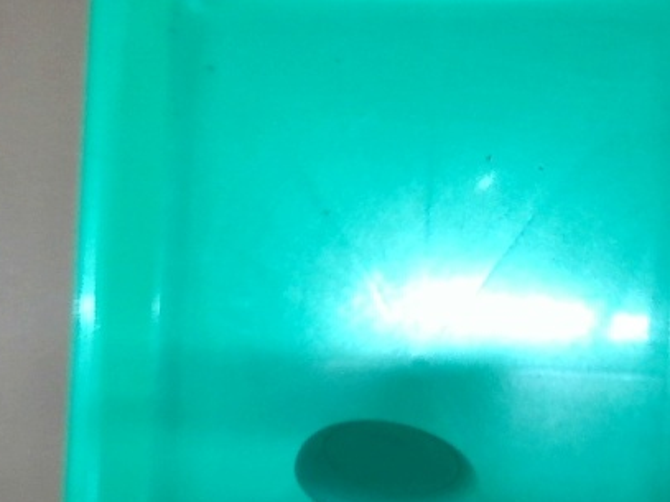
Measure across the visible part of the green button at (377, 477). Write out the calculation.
Actual size ≈ 3.9 cm
Endpoints: (296, 461), (470, 496)
Size in the image = sqrt((470 - 296)^2 + (496 - 461)^2) = 177 px
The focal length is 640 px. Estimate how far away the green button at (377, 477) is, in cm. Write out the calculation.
Depth = focal length * actual size / size in the image = 640 * 3.9 / 177 = 14.1 cm
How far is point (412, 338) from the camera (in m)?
0.24
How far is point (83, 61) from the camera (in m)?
0.26
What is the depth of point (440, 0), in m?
0.25
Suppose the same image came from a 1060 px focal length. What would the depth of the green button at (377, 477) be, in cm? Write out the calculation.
Depth = focal length * actual size / size in the image = 1060 * 3.9 / 177 = 23.4 cm
